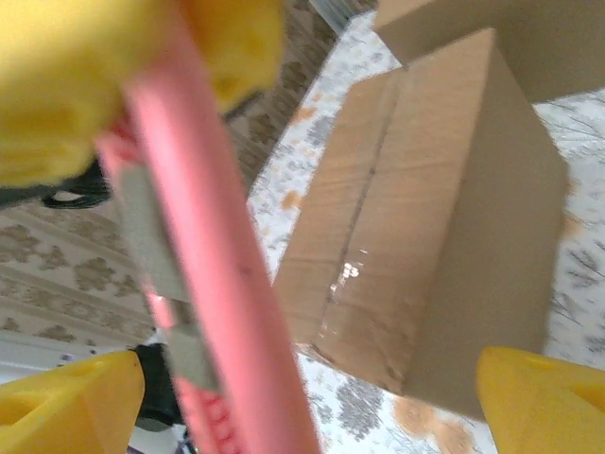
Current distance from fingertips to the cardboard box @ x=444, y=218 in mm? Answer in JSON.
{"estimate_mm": 134}
